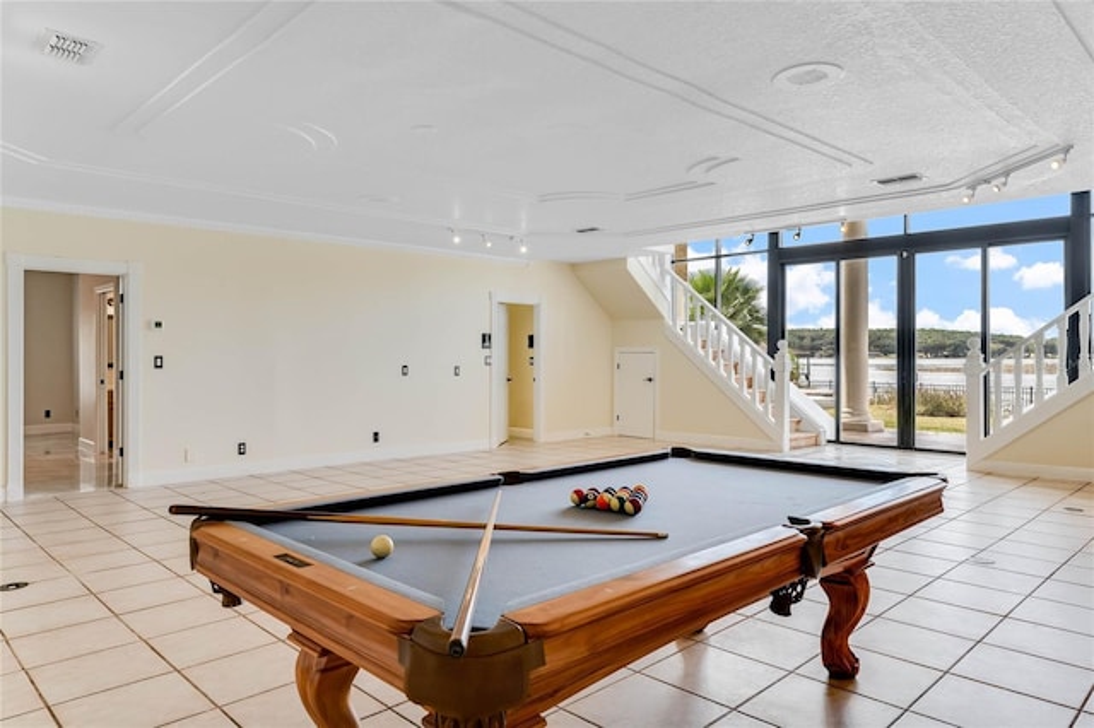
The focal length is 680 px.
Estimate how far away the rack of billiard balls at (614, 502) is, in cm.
253.8
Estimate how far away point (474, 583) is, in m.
1.249
